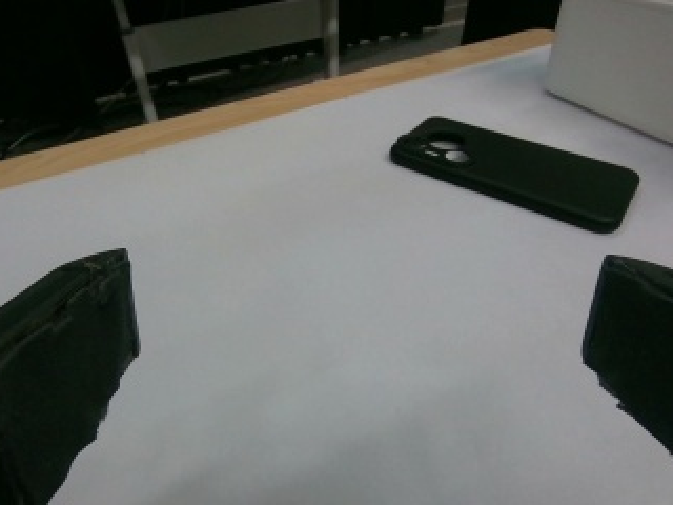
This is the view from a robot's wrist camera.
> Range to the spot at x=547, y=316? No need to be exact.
approx. 24 cm
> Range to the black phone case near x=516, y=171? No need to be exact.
approx. 33 cm
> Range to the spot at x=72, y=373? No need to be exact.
approx. 7 cm
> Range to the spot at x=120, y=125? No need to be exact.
approx. 175 cm
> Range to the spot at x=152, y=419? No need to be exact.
approx. 20 cm
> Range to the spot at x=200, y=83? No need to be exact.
approx. 208 cm
